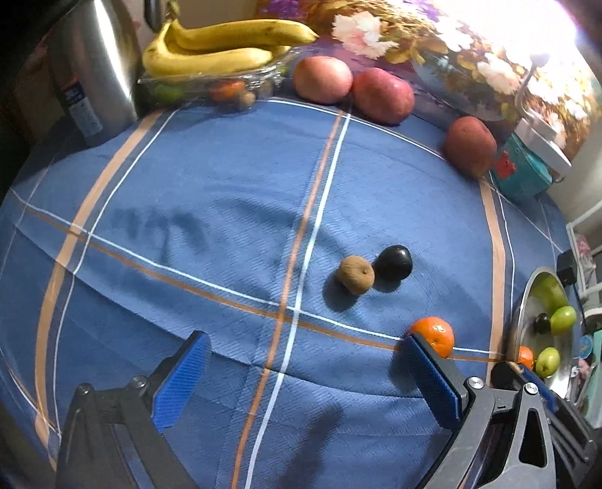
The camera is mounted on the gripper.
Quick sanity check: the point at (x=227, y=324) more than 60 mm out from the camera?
yes
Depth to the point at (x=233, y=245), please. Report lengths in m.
0.162
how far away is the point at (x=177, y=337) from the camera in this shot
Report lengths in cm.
13.4
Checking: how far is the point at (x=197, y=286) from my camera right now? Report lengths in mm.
148
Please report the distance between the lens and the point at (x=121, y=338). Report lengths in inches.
4.9
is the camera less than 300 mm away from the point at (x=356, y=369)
yes
